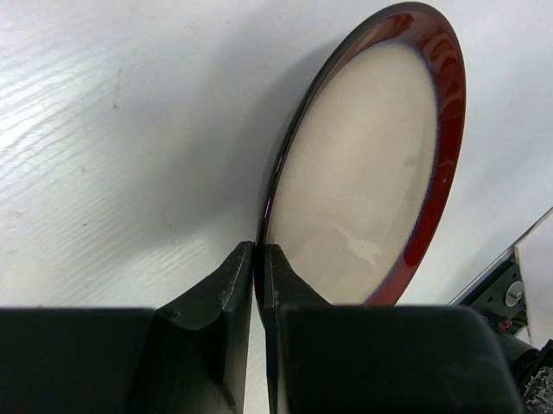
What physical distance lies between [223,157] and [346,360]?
6.87 inches

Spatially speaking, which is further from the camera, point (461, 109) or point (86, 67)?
point (461, 109)

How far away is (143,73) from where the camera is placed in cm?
16.8

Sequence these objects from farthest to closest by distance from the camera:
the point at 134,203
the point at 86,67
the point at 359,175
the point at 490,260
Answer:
1. the point at 490,260
2. the point at 359,175
3. the point at 134,203
4. the point at 86,67

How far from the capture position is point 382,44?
177 mm

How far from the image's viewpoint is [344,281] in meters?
0.23

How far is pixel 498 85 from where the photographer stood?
280 mm

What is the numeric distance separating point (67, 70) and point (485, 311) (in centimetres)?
39.7

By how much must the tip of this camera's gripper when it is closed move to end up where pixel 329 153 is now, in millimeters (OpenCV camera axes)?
(35, -48, 29)

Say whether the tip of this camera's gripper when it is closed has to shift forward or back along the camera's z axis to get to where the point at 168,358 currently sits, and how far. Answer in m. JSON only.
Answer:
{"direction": "back", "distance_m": 0.103}

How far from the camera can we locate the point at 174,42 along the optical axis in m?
0.17

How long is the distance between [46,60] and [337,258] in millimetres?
185

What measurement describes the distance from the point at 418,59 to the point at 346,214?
10.3 cm

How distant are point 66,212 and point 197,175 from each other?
0.07 metres

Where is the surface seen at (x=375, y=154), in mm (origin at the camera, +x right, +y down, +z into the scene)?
(63, -36, 208)

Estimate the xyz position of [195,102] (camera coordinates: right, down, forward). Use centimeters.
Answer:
(-4.2, -6.0, 18.2)

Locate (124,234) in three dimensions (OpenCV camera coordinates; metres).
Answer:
(-0.080, 0.012, 0.183)

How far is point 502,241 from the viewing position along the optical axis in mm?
337

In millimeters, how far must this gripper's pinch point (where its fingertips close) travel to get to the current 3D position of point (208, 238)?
64

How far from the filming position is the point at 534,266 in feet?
1.21

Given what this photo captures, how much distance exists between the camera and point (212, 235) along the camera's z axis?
8.06 inches

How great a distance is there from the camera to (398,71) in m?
0.19

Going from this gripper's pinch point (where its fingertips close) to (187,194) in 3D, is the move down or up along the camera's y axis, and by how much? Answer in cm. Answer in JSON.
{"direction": "up", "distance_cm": 2.7}

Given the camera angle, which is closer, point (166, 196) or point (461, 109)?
point (166, 196)

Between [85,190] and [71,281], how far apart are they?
0.164 ft

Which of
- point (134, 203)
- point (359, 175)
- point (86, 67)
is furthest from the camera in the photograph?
point (359, 175)

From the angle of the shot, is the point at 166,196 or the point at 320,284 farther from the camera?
the point at 320,284
